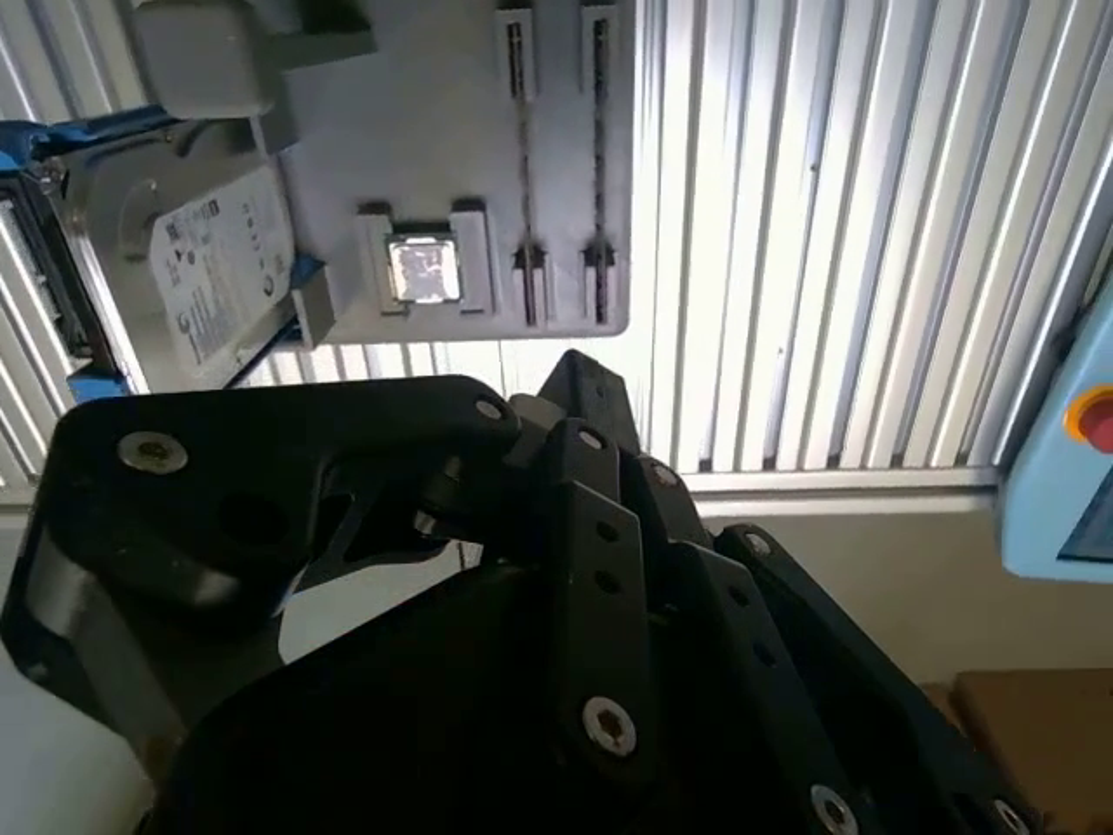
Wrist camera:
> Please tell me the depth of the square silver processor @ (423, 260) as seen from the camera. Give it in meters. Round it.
0.34
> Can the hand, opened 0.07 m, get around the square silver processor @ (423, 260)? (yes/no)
Yes
